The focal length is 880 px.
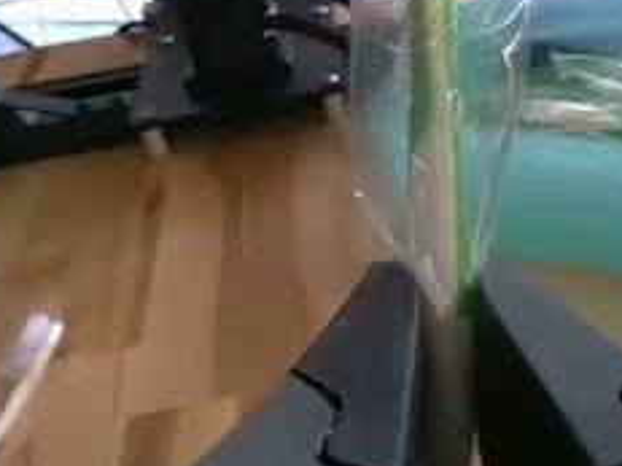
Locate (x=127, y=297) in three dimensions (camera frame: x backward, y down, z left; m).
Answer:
(-0.408, 0.028, 0.082)

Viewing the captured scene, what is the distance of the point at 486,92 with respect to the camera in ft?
0.332

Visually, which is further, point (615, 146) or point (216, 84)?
point (216, 84)

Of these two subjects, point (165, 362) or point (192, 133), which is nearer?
point (165, 362)

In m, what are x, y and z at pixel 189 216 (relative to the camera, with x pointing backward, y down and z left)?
(-0.453, -0.009, 0.061)

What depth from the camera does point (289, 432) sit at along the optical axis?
6.6cm

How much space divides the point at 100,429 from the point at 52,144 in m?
0.233

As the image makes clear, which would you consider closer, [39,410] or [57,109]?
[39,410]

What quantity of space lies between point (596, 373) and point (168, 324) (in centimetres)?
32.6

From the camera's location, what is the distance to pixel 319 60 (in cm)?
51.7

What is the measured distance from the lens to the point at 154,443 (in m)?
0.334

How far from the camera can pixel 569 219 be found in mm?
347

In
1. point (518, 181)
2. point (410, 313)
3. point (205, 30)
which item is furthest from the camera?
point (205, 30)

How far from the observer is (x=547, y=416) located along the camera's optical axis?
6.9 centimetres

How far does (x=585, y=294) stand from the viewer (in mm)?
350

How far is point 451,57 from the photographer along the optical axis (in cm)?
10.1

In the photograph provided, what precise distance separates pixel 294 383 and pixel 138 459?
27.0cm

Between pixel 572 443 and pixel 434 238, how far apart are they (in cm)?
3.9

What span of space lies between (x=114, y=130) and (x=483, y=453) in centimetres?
45.9

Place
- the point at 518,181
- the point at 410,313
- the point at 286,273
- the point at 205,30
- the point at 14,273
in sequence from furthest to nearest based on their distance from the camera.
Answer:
the point at 205,30 > the point at 14,273 > the point at 286,273 > the point at 518,181 > the point at 410,313

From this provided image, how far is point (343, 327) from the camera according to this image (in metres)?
0.085

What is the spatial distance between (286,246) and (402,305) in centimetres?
32.6

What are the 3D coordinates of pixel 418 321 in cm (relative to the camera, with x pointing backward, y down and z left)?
(-8.7, 0.9, -1.1)
